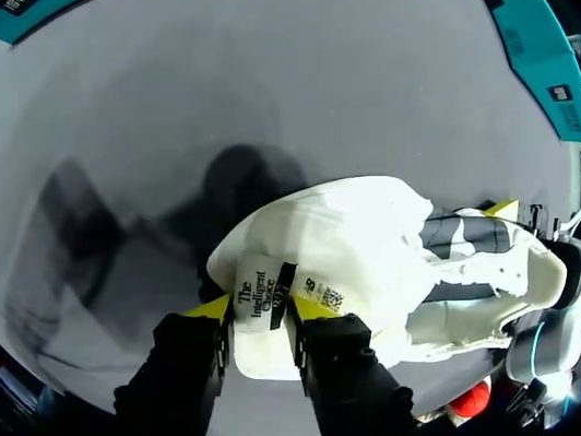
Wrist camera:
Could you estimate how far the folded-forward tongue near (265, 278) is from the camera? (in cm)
about 11.7 centimetres
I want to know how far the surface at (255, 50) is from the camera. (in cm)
about 12.9 centimetres
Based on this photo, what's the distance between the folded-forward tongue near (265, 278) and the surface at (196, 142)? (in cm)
about 9.6 centimetres
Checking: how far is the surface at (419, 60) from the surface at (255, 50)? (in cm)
about 14.5 centimetres
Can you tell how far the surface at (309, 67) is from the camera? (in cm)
about 13.7 centimetres
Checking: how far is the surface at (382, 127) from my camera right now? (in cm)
about 15.3 centimetres
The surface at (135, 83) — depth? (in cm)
about 12.0 centimetres
